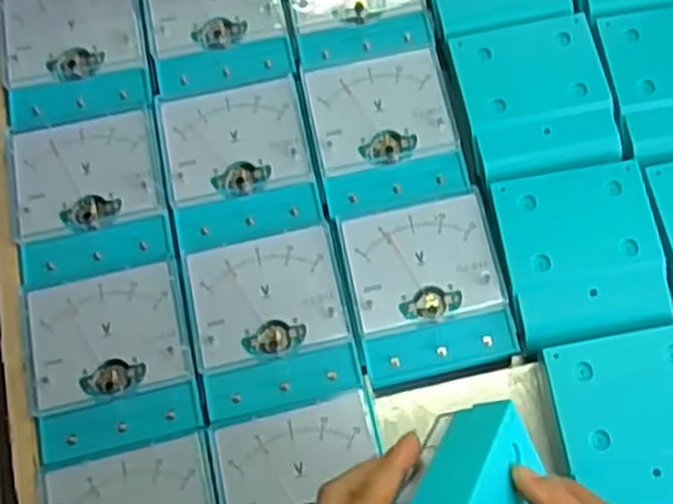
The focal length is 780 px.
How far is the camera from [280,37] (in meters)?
0.575

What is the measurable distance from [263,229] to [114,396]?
0.459 feet

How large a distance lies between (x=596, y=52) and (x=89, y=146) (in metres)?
0.358

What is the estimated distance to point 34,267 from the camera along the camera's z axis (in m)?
0.541

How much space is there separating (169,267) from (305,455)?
15.2 cm

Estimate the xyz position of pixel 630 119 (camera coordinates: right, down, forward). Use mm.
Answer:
(203, -91, 519)

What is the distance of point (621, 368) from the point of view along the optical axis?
467 millimetres

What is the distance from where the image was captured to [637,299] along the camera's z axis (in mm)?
483

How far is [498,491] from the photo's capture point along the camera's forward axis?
0.350 metres

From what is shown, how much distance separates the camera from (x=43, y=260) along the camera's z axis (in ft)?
1.781

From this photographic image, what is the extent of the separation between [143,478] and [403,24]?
35.3 cm

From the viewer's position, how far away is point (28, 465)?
50.0 cm

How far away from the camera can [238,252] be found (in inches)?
20.66

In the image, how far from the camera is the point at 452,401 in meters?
0.517

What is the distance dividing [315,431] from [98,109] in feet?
0.899

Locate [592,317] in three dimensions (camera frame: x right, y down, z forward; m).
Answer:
(0.164, 0.042, 0.485)

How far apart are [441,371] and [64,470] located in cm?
23.5

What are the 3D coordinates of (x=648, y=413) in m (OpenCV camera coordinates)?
(0.190, 0.098, 0.457)
